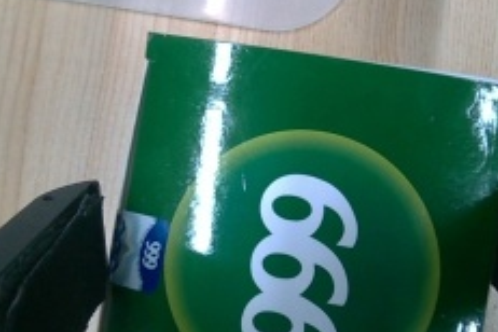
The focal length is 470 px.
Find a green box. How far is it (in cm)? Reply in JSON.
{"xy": [305, 236], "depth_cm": 9.2}
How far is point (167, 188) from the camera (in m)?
0.094
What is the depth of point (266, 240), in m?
0.092
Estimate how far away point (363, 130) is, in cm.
9.1
